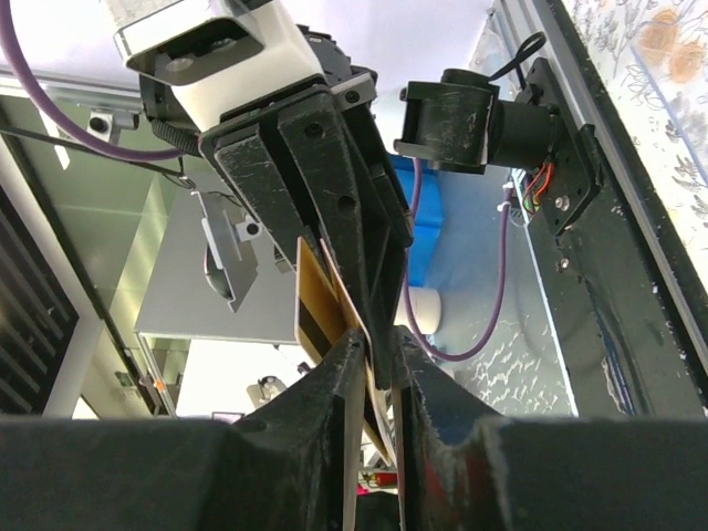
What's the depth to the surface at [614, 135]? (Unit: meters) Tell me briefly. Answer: About 0.38 m from the camera.
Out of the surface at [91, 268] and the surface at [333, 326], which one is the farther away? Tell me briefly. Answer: The surface at [91, 268], by depth.
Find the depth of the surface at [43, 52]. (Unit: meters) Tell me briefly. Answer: Approximately 0.74 m.
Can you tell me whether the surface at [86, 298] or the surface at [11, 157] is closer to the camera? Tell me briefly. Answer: The surface at [11, 157] is closest.
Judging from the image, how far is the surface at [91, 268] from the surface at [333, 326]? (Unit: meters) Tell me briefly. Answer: About 4.18 m, straight-line.
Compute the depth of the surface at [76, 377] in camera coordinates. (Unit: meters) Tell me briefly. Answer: Its depth is about 3.91 m.
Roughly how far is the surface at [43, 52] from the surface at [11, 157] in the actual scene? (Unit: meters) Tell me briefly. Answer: That's roughly 2.68 m.
